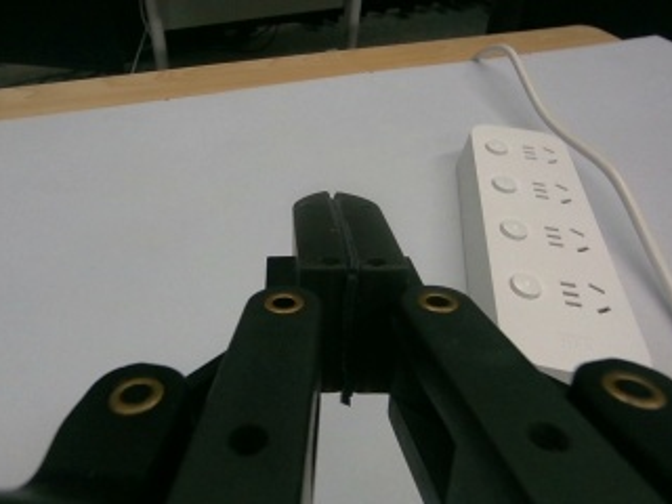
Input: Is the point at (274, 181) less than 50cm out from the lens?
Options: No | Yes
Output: Yes
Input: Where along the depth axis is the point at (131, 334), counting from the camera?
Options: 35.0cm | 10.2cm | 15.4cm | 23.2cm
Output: 23.2cm
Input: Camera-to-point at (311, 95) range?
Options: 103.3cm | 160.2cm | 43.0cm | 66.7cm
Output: 43.0cm
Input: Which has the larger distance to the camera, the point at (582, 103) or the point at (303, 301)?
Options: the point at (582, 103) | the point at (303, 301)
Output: the point at (582, 103)
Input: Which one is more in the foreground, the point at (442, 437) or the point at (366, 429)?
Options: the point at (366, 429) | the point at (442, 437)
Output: the point at (442, 437)
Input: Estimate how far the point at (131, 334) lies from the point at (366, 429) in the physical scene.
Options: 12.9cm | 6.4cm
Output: 12.9cm
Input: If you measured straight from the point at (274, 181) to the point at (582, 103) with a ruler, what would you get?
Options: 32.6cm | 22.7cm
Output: 32.6cm
